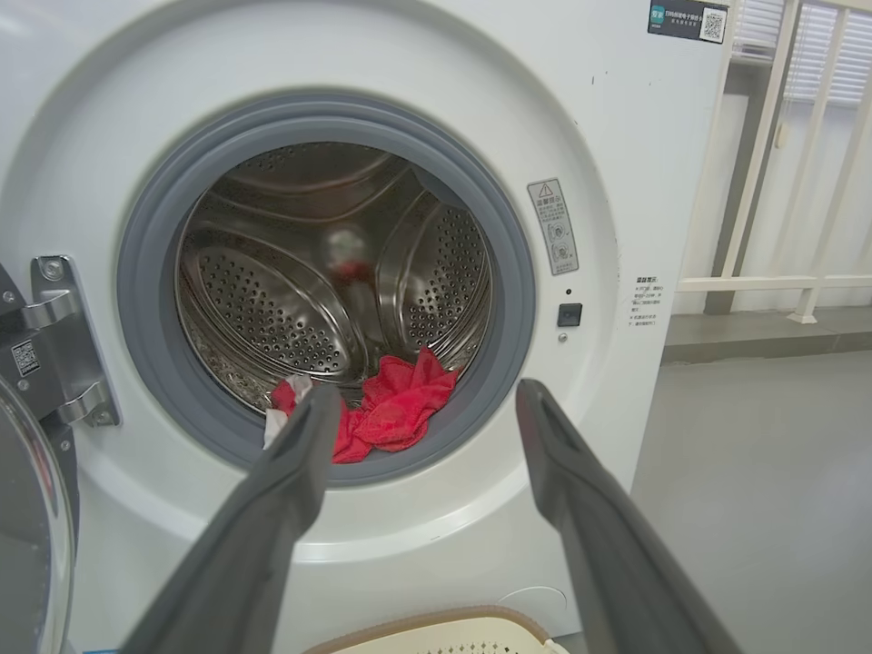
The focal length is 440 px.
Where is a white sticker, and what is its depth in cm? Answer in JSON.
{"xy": [548, 201], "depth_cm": 36.5}
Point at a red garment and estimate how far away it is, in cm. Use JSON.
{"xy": [407, 391], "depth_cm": 46.9}
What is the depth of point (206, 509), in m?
0.412
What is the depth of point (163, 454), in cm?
38.4
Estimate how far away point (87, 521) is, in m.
0.372
